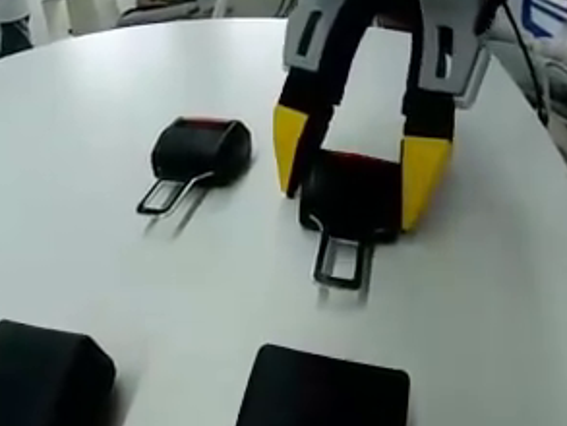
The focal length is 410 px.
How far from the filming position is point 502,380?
0.144 metres

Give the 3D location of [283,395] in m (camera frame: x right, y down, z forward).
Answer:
(0.000, 0.053, 0.112)

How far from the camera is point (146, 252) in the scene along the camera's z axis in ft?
0.659

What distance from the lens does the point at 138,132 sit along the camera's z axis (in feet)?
1.006

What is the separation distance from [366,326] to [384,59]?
1.273ft

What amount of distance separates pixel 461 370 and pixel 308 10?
19.2 cm

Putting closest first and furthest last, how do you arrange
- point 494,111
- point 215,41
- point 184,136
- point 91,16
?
1. point 184,136
2. point 494,111
3. point 215,41
4. point 91,16

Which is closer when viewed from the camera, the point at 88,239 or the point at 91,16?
the point at 88,239

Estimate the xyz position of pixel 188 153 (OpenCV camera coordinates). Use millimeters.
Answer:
(-54, -36, 233)

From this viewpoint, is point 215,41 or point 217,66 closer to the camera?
point 217,66

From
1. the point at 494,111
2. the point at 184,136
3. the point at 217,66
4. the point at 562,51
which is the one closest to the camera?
the point at 184,136

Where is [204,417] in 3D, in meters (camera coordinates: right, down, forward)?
(-0.030, 0.073, 0.133)

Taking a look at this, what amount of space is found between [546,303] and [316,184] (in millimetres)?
134

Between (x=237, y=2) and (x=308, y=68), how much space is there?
2164 millimetres

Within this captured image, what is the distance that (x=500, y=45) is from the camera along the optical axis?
1.481 meters

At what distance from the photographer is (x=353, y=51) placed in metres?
0.216

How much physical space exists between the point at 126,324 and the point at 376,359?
0.108 m

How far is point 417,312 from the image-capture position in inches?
6.74

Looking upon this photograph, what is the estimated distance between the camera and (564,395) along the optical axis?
13.6 centimetres

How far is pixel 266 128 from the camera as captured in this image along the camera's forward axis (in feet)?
0.988

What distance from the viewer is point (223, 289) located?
18.1 centimetres

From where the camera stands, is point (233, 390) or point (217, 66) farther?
point (217, 66)

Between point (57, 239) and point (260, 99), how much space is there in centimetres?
20.4
